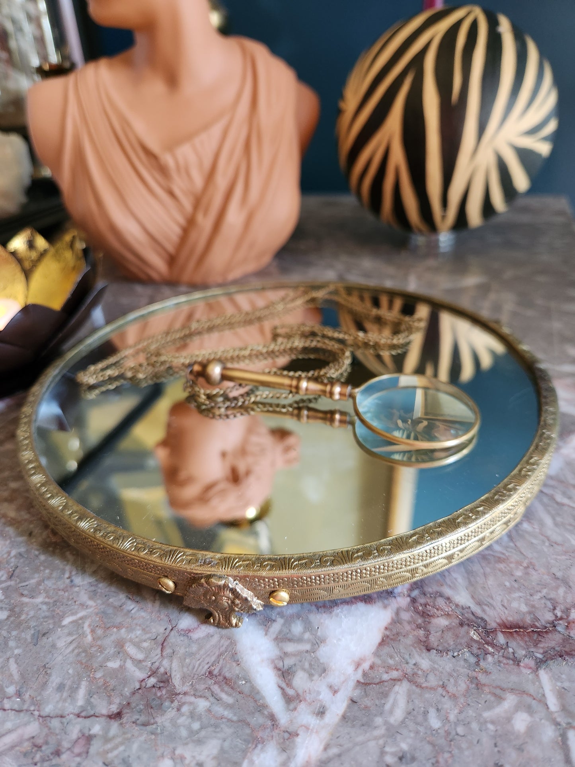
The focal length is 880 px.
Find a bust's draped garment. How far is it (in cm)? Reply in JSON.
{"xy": [188, 180], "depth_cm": 54.3}
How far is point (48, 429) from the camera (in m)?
0.42
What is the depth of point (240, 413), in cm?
43.3
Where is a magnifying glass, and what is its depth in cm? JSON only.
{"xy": [377, 403], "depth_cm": 42.5}
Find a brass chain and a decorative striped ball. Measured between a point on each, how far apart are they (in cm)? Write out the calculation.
Brass chain: at (284, 344), depth ≈ 48.3 cm
Decorative striped ball: at (447, 119), depth ≈ 52.9 cm
Gap across the image ≈ 16.8 cm
Depth gap = 52.9 - 48.3 = 4.6 cm
Distance = √(gap across the image² + depth gap²) = √(16.8² + 4.6²) = 17.4 cm
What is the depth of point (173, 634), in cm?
34.8
